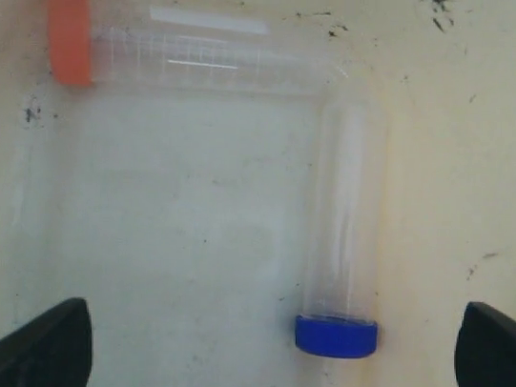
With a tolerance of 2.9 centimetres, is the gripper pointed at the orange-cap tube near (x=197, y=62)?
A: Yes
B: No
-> B
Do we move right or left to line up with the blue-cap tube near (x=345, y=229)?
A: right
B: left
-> A
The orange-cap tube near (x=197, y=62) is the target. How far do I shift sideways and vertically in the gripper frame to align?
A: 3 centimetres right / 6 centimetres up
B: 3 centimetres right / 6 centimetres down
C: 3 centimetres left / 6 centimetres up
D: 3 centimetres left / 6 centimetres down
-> C
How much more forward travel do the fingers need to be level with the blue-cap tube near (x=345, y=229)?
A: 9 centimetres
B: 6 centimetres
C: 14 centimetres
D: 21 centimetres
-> A
